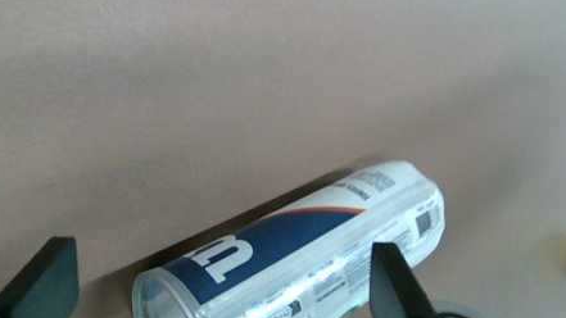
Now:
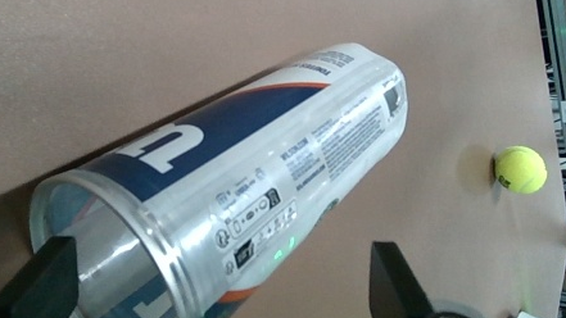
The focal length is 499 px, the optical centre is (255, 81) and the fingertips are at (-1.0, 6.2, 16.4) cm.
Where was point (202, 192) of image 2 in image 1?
[242, 301]
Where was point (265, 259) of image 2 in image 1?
out of view
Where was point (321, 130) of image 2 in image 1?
[347, 252]
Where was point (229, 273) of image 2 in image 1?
out of view
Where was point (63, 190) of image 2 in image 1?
[154, 279]
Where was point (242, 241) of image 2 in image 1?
out of view
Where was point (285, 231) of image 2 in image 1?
out of view
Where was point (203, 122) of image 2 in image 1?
[256, 237]
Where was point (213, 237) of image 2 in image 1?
out of view
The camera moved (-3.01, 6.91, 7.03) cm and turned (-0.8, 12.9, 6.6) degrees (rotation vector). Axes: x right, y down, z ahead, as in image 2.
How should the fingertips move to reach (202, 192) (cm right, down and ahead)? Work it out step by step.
In image 1: (242, 301)
Lens distortion: small
Without the rotation = (242, 301) rotated by (0.8, -12.9, -6.6) degrees = (154, 305)
Shift in y = 305 - 192 = 113 px
Pixels from centre = 305 - 81 = 224 px
Depth = (focal length × move down - pixels from centre × move ahead) / shift = (499 × 6.91 - 224 × 7.03) / 113 = (3448.09 - 1574.72) / 113 = 1873.37 / 113 = 16.6 cm
Right of the camera = (x - centre x) × depth / focal length = (202 - 255) × 16.6 / 499 = -1.8 cm
Down from the camera = (y - centre y) × depth / focal length = (192 - 81) × 16.6 / 499 = 3.7 cm
Offset = (right, down, depth) - fingertips = (-1.8, 3.7, 16.6) - (-1.0, 6.2, 16.4) = (-0.8, -2.5, 0.2) cm
Between the fingers? no
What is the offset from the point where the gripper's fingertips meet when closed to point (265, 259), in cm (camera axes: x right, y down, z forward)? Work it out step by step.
In image 1: out of view, so can't triangulate
Depth by eye ≈ 17.9 cm
Right of the camera = (x - centre x) × depth / focal length = (265 - 255) × 17.9 / 499 = 0.4 cm
Down from the camera = (y - centre y) × depth / focal length = (259 - 81) × 17.9 / 499 = 6.4 cm
Offset = (right, down, depth) - fingertips = (0.4, 6.4, 17.9) - (-1.0, 6.2, 16.4) = (1.4, 0.2, 1.5) cm
Between the fingers? maybe
